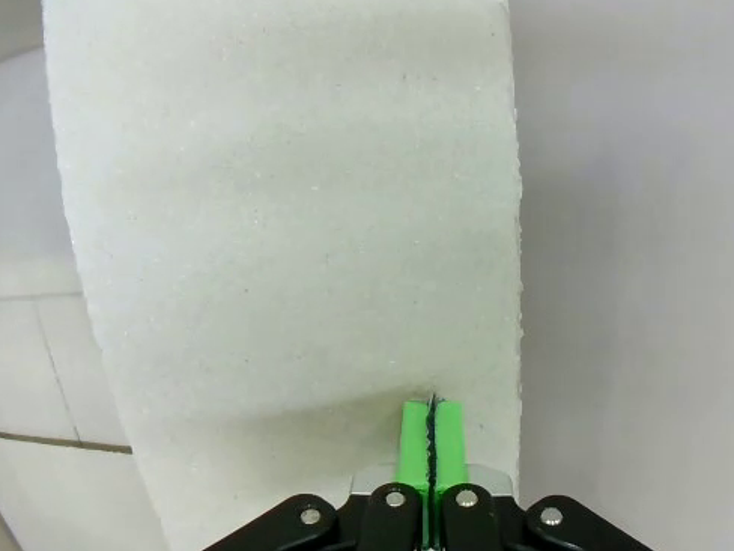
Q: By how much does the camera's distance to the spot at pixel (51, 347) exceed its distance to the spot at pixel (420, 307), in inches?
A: 5.2 in.
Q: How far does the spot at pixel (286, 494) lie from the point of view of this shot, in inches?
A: 6.0 in.
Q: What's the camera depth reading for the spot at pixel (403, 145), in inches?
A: 4.7 in.
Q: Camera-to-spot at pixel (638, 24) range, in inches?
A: 7.1 in.
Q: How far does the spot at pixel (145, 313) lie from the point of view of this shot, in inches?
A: 5.2 in.
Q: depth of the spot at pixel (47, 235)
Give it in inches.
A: 9.5 in.
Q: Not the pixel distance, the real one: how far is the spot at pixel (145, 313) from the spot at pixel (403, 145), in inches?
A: 3.0 in.
